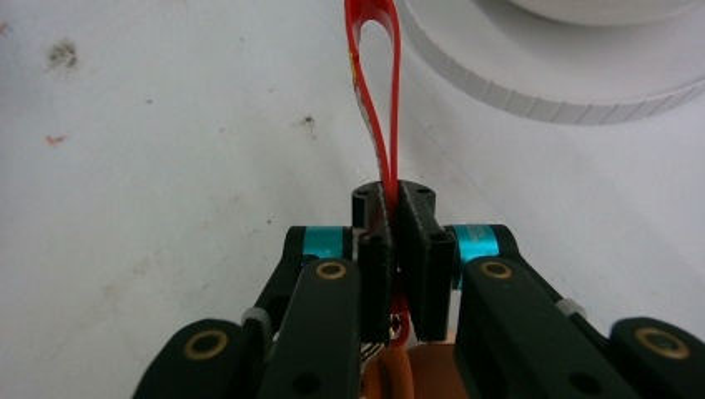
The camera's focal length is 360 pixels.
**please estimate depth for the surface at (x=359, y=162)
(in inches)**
about 6.4 in

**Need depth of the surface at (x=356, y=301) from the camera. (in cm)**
about 6.2 cm

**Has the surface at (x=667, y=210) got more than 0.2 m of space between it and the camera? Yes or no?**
no

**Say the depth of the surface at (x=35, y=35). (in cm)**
about 21.5 cm

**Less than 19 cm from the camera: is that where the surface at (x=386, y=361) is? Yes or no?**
yes

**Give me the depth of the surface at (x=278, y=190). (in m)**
about 0.163 m

